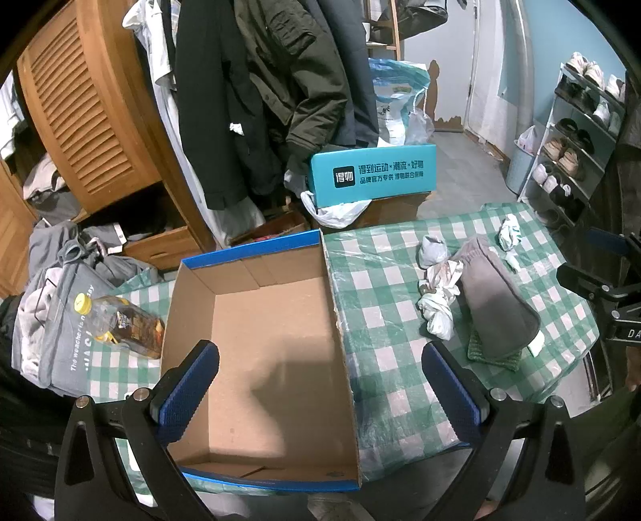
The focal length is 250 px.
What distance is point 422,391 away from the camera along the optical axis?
294 millimetres

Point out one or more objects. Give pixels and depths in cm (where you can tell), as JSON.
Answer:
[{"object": "bottle", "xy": [121, 321], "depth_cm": 26.9}, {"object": "grey folded garment", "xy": [497, 308], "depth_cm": 30.4}, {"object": "green checked table", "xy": [383, 280], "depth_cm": 40.6}, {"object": "teal box", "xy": [373, 177], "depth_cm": 56.0}, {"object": "wooden wardrobe", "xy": [88, 104]}, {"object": "grey bag", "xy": [52, 321]}]

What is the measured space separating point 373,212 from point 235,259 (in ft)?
1.407

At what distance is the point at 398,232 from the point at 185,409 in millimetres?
447

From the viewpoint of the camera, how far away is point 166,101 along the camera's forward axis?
16.37 inches

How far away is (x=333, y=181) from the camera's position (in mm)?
553

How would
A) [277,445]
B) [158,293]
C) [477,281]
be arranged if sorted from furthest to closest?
1. [158,293]
2. [477,281]
3. [277,445]

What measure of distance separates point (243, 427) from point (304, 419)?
91mm

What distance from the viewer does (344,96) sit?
1.381 feet

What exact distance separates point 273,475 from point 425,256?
39.7 cm

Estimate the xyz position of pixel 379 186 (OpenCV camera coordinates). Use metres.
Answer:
(0.151, -0.208, 0.578)

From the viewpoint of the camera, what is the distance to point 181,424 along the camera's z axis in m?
0.064

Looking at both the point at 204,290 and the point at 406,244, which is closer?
the point at 204,290

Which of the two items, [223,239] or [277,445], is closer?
[277,445]

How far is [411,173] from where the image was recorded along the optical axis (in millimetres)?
572

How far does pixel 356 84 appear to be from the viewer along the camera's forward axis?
0.430 metres

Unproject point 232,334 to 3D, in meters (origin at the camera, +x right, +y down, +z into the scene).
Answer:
(-0.142, 0.104, 0.376)

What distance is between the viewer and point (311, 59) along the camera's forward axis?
36.4 centimetres
